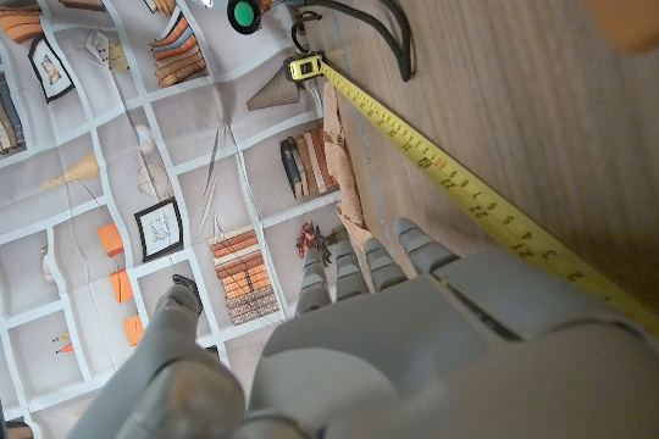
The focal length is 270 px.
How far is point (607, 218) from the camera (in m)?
0.081
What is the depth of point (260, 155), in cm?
59.7
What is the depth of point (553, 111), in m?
0.089
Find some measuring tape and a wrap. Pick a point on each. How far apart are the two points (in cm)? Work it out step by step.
Measuring tape: at (458, 183), depth ≈ 14.3 cm
Wrap: at (347, 194), depth ≈ 43.0 cm
Difference in the image plane ≈ 3.0 cm
Depth difference = 43.0 - 14.3 = 28.7 cm
Straight-line distance = sqrt(difference in the image plane^2 + depth difference^2) = sqrt(3.0^2 + 28.7^2) = 28.9 cm
